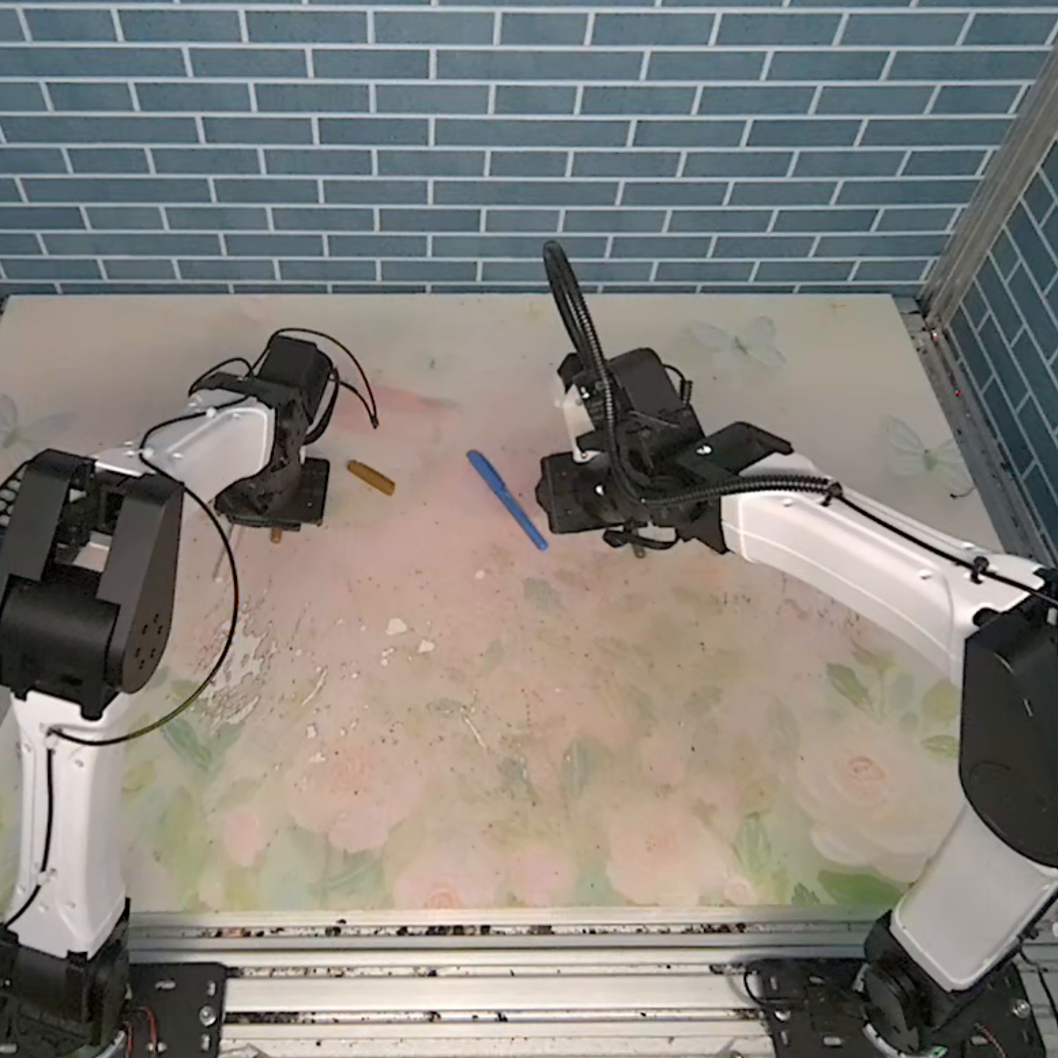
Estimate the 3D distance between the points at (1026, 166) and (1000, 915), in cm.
83.0
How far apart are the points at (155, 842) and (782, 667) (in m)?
0.580
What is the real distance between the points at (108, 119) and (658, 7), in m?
0.578
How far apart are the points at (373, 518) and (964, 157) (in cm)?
76.7
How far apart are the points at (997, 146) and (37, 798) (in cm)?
112.6
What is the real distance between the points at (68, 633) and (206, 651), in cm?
39.2
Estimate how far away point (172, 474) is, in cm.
61.5
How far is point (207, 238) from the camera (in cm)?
120.1
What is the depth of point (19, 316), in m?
1.236
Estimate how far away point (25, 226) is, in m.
1.185
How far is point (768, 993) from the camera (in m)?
0.759
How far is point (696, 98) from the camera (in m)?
1.050
